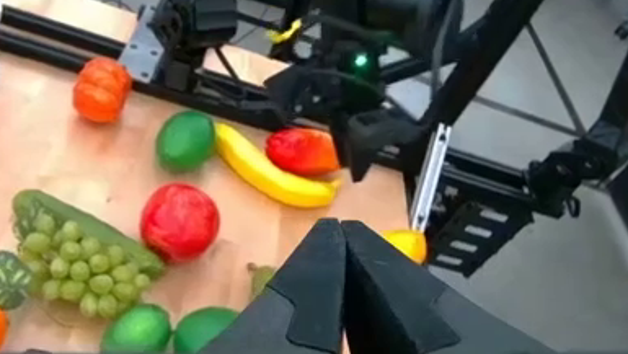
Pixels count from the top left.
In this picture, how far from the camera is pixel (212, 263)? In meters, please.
0.580m

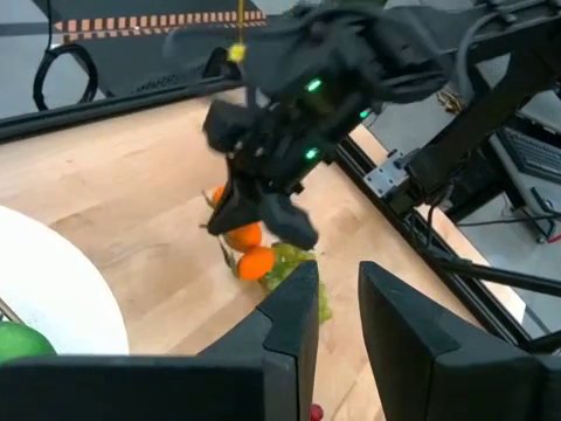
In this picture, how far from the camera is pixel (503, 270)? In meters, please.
0.637m

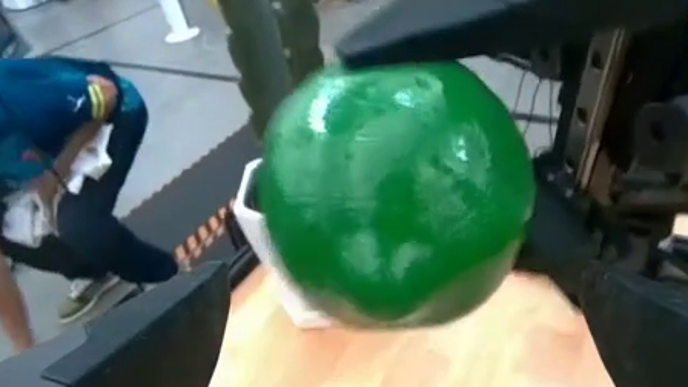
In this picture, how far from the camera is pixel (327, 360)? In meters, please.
0.450m

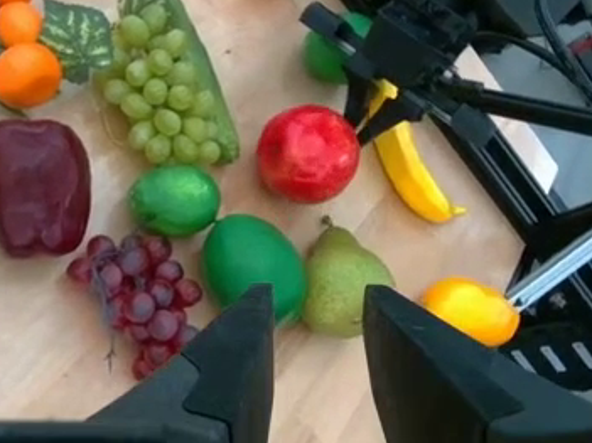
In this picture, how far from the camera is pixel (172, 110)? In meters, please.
0.379m

